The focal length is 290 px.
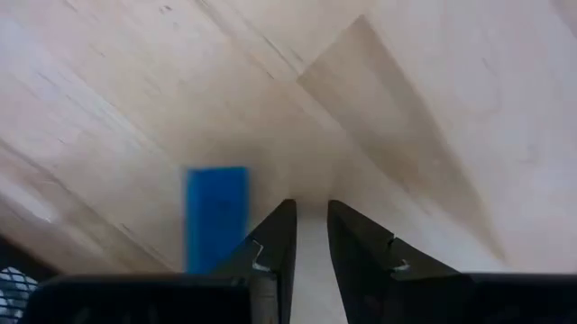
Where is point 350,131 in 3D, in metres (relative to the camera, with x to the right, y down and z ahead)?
(0.021, -0.012, 0.104)

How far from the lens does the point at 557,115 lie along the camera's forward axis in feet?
0.364

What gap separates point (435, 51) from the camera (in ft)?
0.331

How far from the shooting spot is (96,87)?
9.2 cm

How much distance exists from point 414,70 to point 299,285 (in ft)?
0.300

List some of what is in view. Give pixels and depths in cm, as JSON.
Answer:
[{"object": "small blue eraser-like block", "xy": [217, 216], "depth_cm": 10.6}, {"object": "pale wooden bench", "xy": [433, 100], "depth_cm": 10.5}]

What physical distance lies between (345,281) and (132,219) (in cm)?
7.6

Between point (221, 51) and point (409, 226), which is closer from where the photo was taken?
point (221, 51)

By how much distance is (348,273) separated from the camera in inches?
3.18

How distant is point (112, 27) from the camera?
89 millimetres

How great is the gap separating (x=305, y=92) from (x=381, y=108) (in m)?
0.028

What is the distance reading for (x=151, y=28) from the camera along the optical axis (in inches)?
3.55

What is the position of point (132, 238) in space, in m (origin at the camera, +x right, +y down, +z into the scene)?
(-0.057, 0.027, 0.104)

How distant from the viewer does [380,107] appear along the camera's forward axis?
103 millimetres

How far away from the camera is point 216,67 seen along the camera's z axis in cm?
9.5

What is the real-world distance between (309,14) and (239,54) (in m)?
0.026
